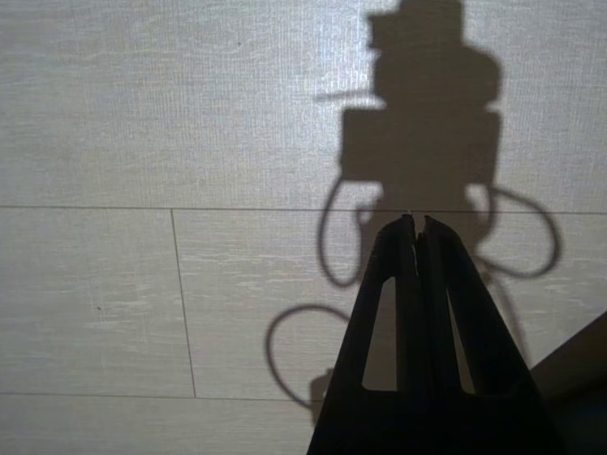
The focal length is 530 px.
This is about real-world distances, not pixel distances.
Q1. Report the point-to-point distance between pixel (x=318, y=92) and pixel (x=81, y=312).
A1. around 30.9 centimeters

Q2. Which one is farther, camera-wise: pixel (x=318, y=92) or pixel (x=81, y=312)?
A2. pixel (x=81, y=312)

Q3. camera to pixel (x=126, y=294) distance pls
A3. around 51.7 centimeters

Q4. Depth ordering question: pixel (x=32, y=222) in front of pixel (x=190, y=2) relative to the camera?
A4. no

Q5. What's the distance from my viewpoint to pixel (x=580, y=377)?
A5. around 48.0 centimeters

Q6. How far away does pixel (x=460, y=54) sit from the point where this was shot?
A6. around 41.2 centimeters

